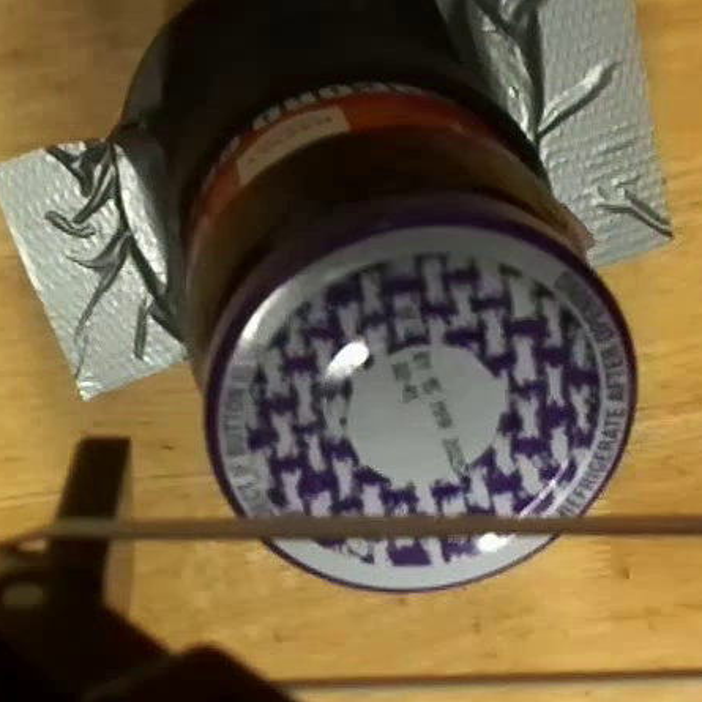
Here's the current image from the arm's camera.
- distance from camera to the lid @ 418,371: 16.0 cm
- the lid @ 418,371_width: 5.8 cm
